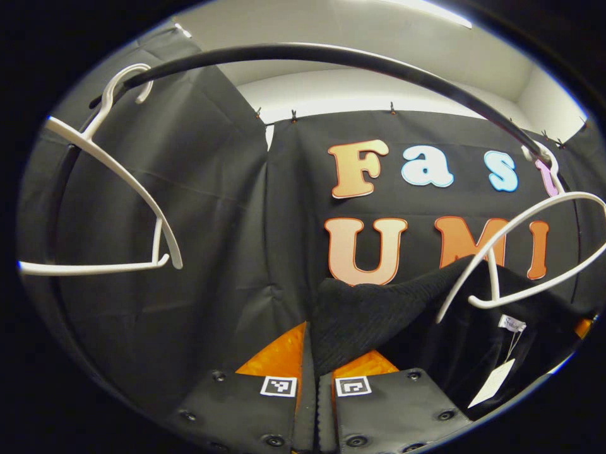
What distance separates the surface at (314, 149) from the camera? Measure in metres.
0.945
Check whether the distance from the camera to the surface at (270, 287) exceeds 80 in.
no
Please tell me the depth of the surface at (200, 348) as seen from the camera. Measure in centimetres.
49.6
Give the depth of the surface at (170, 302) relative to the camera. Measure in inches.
17.3
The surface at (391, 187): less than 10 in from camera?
no
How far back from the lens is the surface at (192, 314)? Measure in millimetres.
503
